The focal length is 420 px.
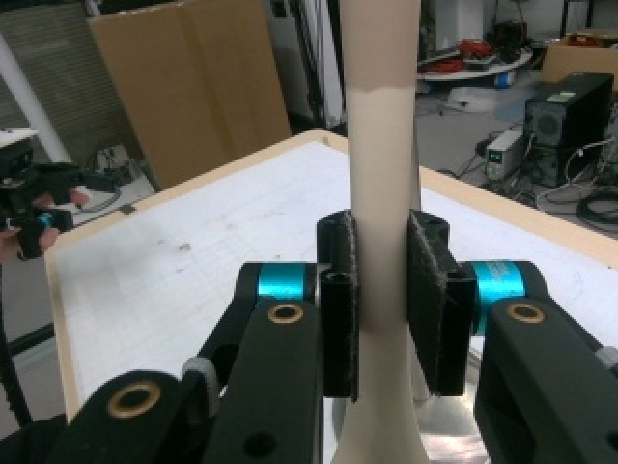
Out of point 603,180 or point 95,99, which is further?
point 95,99

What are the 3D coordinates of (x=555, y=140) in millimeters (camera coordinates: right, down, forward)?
(943, -351, 1541)

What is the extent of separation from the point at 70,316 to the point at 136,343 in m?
0.129

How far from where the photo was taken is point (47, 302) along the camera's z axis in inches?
70.95

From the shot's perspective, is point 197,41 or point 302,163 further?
point 197,41

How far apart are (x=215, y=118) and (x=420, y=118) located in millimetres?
1250

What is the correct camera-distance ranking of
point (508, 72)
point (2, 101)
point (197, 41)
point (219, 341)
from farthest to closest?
point (508, 72)
point (2, 101)
point (197, 41)
point (219, 341)

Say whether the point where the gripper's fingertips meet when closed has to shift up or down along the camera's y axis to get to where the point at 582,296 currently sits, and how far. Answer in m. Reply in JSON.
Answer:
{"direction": "down", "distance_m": 0.057}

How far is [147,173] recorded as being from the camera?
2.533 meters

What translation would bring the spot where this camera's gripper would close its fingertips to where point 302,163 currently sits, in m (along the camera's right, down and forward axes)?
(-0.027, -0.135, 0.683)

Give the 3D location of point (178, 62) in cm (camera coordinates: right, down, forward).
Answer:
(-58.7, -76.6, 193.6)

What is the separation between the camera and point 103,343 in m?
0.493

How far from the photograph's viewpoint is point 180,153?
2.159 metres

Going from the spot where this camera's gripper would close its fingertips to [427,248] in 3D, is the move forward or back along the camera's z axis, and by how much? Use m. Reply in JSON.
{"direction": "back", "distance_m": 0.027}

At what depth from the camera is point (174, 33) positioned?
73.70 inches

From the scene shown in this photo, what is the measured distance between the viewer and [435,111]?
2.621 metres

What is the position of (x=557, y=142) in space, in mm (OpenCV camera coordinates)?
(947, -343, 1536)

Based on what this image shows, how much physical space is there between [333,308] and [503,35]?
11.118 ft

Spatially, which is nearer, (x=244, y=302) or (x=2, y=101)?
(x=244, y=302)

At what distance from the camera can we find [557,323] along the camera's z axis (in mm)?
61

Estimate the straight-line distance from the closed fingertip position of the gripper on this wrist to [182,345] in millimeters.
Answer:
398

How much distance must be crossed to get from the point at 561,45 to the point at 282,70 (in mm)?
1603

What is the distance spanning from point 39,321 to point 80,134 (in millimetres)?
1298

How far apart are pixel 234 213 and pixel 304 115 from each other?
6.607 feet

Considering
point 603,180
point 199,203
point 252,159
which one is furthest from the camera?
point 603,180

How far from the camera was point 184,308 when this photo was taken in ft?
1.681

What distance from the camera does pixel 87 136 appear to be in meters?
2.592
